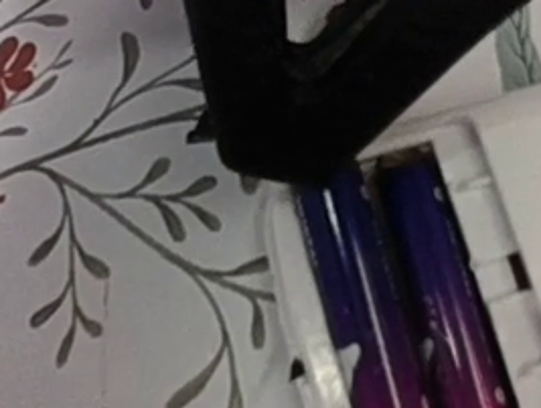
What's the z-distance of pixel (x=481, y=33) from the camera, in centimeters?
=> Maybe 7.3 centimeters.
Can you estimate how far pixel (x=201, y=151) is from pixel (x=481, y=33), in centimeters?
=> Close to 6.0 centimeters.
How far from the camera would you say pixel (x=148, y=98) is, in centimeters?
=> Pixel (x=148, y=98) sits about 12.6 centimeters away.
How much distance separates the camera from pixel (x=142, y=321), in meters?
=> Roughly 0.114 meters.
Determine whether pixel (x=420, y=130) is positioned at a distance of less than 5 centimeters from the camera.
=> nope
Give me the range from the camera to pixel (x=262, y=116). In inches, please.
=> The camera is 3.4 inches from pixel (x=262, y=116).
